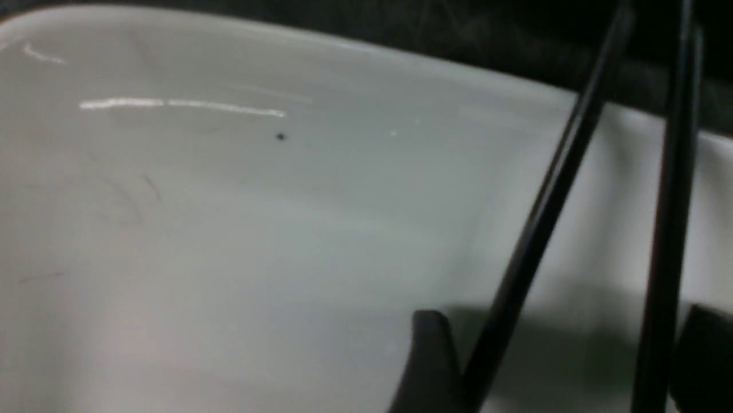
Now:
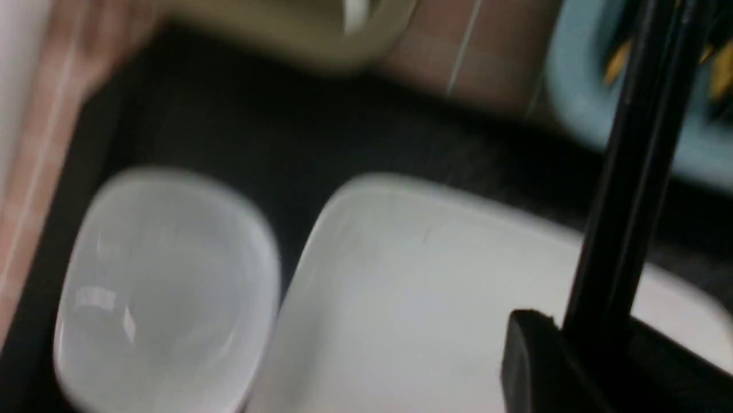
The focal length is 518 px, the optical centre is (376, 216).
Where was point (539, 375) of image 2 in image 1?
on the gripper
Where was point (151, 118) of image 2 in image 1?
out of view
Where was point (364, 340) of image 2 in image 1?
[159, 371]
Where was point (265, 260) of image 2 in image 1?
out of view
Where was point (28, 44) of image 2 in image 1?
out of view
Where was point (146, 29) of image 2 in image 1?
out of view
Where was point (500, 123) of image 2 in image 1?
out of view
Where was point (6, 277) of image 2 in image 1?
out of view
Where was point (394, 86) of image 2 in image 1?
out of view
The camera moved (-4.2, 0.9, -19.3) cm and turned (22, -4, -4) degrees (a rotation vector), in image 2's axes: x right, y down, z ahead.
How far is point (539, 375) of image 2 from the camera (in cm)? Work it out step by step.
Match in image 1: it moves with the camera, so can't triangulate
Depth by eye: about 8.1 cm
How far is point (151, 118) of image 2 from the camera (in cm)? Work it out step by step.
Match in image 1: out of view, so can't triangulate
Depth by eye: about 32.3 cm
